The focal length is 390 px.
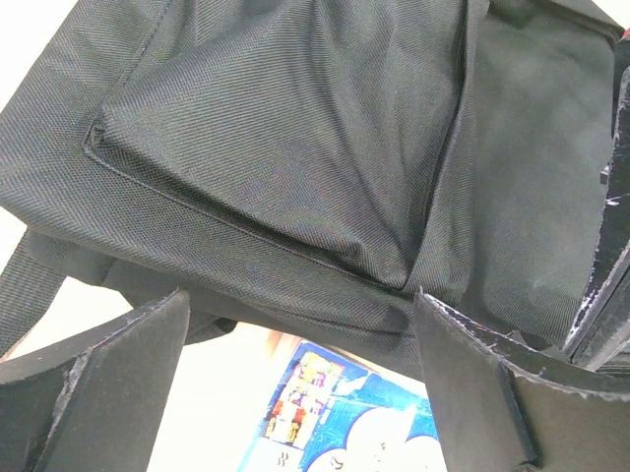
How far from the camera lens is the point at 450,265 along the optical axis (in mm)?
183

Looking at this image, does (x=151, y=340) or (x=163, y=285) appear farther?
(x=163, y=285)

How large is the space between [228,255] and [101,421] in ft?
0.23

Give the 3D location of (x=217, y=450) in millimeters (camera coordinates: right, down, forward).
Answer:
(-55, 111, 200)

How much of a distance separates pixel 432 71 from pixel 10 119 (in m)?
0.19

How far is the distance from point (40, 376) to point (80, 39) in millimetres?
148

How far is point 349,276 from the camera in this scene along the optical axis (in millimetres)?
172

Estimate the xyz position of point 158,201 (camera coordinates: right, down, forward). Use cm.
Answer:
(-6.0, -1.4, 14.1)

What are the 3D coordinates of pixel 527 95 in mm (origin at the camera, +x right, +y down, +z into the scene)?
(153, -107, 283)

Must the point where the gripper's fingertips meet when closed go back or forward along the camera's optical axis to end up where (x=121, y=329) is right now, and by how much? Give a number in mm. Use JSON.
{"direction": "back", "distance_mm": 46}

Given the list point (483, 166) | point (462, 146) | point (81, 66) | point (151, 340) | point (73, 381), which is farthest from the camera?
point (483, 166)

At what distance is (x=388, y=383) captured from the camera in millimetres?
233

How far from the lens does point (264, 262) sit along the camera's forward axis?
15.5 cm

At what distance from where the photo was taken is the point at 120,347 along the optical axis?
0.10m

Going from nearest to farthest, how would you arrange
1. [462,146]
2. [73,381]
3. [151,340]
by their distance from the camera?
[73,381] → [151,340] → [462,146]

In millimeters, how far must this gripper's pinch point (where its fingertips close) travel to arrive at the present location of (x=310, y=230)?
31

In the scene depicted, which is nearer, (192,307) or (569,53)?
(192,307)

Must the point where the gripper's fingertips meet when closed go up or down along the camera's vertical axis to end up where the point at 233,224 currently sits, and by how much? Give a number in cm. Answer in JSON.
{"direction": "up", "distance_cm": 3.0}

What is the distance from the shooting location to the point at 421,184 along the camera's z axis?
19.2 centimetres

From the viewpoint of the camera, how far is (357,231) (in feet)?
0.56

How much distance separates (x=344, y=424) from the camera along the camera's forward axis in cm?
22.4

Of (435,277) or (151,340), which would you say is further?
(435,277)

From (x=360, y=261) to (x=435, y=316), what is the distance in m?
0.05

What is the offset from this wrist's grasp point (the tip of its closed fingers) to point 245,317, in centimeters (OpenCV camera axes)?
(-2.8, 1.3, 3.6)

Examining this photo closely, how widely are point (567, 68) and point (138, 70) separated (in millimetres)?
308

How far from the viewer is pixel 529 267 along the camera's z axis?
264 mm

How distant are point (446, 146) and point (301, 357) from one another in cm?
13.6
